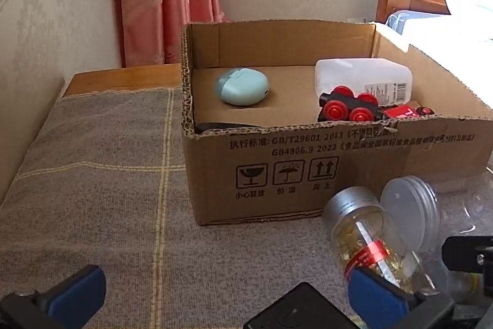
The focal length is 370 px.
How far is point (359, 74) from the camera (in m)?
0.32
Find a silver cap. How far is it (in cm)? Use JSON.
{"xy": [351, 203], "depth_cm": 22.5}
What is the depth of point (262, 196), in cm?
25.0
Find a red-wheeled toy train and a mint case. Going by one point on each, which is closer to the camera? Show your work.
Red-wheeled toy train: at (351, 107), depth: about 27.7 cm
Mint case: at (241, 86), depth: about 35.3 cm
Comparison: 27.7 < 35.3
Closer: red-wheeled toy train
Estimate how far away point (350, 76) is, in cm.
32.2
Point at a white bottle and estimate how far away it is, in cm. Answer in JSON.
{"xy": [364, 80], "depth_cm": 32.2}
